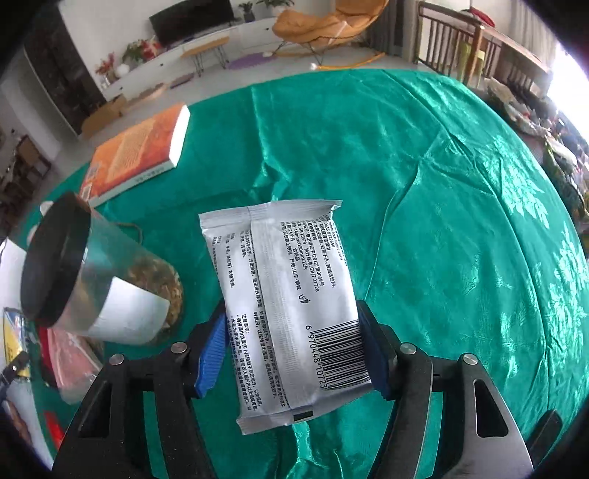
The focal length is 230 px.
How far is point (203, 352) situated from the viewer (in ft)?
0.23

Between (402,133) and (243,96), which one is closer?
(402,133)

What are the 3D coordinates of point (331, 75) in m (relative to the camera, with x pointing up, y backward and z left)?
(0.301, -0.322, -0.071)

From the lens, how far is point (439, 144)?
22.0 centimetres

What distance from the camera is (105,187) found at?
0.806ft

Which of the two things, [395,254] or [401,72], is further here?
[401,72]

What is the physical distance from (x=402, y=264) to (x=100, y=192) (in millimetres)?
395

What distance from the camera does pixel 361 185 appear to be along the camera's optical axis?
0.678ft

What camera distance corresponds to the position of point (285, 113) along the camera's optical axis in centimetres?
27.7

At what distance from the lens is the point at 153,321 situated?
0.457 feet

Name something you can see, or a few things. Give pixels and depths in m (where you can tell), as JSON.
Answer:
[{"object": "black lid", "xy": [56, 261]}, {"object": "orange book", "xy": [136, 155], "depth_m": 0.260}]

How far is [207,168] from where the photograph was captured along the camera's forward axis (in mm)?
248

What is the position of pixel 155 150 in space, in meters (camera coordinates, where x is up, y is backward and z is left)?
(0.129, -0.254, 0.188)

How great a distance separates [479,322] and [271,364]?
0.17 meters

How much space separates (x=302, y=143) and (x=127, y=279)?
0.722ft

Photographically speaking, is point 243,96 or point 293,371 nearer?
point 293,371

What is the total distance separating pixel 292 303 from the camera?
9.9 cm

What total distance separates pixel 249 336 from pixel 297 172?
174 millimetres
